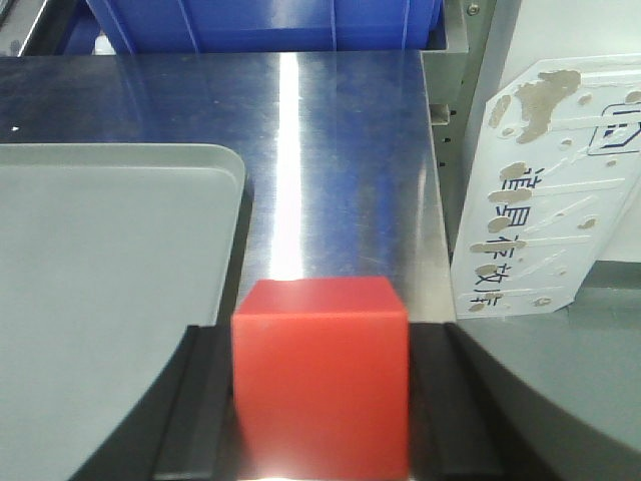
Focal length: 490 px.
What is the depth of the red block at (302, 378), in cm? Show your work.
Real size: about 3.2 cm
Edges: (233, 378), (407, 378)
Size in pixels = 407 - 233 = 174 px
Depth = focal length * real size / size in pixels = 490 * 3.2 / 174 = 9.0 cm
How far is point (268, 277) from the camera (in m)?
0.32
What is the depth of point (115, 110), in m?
0.43
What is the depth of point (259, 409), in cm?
9.2
